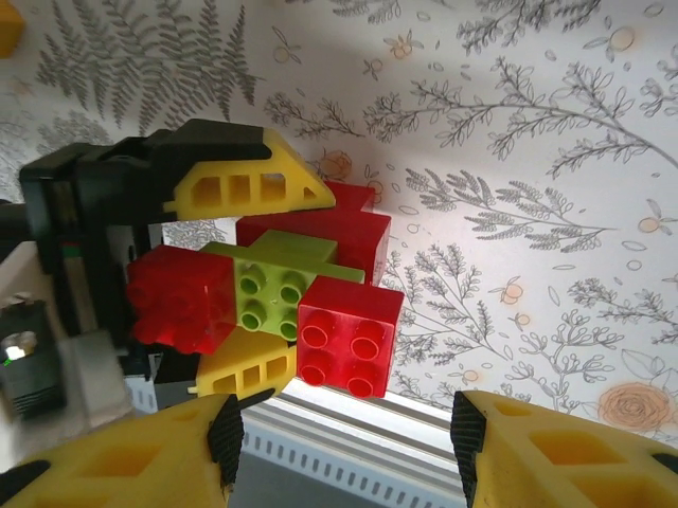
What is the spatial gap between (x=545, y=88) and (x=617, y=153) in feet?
0.155

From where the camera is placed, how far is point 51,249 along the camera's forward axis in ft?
0.424

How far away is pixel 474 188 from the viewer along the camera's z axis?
22.2 centimetres

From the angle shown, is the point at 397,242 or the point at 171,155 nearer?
the point at 171,155

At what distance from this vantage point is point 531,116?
0.200m

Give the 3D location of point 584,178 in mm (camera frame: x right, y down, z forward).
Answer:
(121, -38, 205)

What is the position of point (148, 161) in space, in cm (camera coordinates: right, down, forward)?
(-6.0, -2.8, 12.7)

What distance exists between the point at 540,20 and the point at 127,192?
0.185 meters

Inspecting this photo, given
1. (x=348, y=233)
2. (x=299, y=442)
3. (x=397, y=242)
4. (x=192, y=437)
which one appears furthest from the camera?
(x=299, y=442)

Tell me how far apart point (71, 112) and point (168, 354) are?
0.200 meters

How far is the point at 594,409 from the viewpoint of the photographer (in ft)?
0.850

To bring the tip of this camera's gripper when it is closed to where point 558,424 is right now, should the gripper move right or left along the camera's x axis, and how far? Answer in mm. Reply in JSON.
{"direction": "right", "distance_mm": 37}

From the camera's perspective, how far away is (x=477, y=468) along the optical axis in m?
0.079

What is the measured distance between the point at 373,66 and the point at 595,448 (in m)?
0.193

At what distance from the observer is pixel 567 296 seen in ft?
0.765

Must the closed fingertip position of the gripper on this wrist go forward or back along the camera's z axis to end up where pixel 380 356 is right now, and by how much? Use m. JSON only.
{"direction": "forward", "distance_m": 0.035}

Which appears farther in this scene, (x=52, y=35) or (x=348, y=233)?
(x=52, y=35)

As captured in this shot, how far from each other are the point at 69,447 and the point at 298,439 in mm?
311

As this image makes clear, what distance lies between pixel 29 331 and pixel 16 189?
0.288 metres

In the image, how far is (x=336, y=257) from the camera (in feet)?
0.557

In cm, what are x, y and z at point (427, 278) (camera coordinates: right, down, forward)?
(5.2, 1.5, 25.3)

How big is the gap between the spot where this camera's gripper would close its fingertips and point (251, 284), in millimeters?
76

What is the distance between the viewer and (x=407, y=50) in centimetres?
20.2

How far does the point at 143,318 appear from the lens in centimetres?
14.9

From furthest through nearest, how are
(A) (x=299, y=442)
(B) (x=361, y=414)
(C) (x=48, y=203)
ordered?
1. (A) (x=299, y=442)
2. (B) (x=361, y=414)
3. (C) (x=48, y=203)

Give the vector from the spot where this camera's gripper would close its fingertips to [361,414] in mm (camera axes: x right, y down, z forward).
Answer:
(14, 88, 225)
